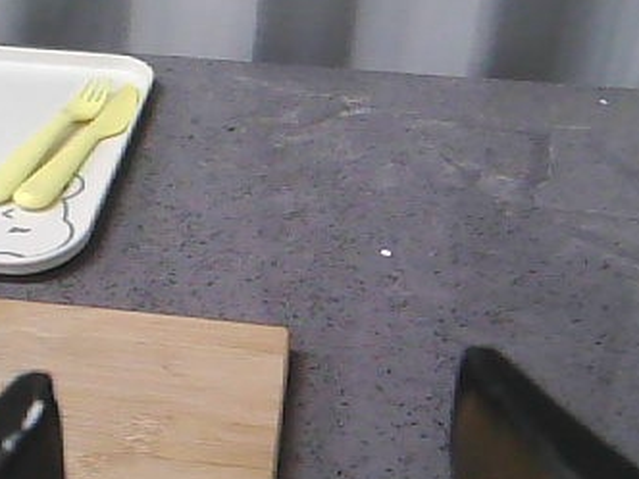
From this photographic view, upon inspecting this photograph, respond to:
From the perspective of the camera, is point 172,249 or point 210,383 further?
point 172,249

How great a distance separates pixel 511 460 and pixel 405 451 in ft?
1.00

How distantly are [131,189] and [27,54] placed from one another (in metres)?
0.19

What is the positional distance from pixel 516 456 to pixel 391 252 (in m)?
0.42

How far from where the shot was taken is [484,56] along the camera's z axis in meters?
0.72

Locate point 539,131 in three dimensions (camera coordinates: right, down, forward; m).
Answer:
(0.148, -0.073, 0.649)

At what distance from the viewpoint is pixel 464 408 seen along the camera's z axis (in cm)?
11.0

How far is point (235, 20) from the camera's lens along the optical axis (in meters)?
0.72

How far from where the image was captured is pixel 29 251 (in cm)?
48.3

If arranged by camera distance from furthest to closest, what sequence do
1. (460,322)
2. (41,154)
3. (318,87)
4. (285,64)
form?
(285,64) > (318,87) > (41,154) > (460,322)

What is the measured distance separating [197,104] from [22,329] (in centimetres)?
27.4

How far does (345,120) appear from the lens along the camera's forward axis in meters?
0.64

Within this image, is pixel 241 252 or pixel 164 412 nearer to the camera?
pixel 164 412

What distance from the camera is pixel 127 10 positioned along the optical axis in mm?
750

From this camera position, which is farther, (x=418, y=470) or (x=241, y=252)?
(x=241, y=252)

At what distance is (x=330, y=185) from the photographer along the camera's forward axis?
1.865 feet

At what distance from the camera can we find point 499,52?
727mm

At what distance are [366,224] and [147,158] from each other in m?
0.15

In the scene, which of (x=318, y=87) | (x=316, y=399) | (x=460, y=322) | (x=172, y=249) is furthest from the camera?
(x=318, y=87)

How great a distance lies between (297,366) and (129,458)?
0.327 ft

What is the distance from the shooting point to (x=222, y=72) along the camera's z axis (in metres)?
0.70

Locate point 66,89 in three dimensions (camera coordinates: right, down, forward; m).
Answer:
(-0.176, -0.104, 0.643)

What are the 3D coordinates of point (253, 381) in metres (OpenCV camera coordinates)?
(-0.028, 0.059, 0.396)
